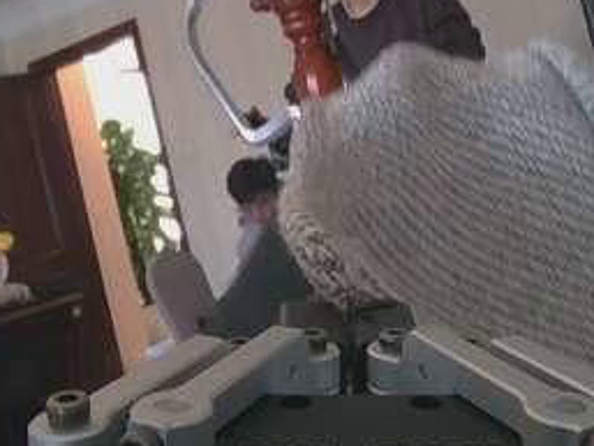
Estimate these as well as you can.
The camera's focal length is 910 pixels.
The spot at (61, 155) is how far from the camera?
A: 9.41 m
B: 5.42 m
B: 5.42 m
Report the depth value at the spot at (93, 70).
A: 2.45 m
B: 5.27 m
B: 5.27 m
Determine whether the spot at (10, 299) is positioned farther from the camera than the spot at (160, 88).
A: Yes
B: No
B: No
